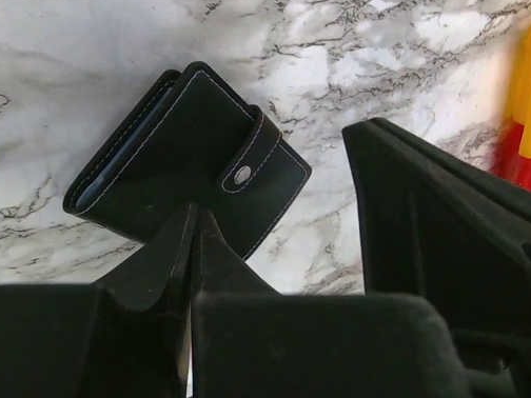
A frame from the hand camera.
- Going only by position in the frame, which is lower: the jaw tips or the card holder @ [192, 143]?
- the jaw tips
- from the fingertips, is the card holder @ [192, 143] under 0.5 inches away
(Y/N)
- N
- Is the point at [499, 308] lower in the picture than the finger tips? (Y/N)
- Y
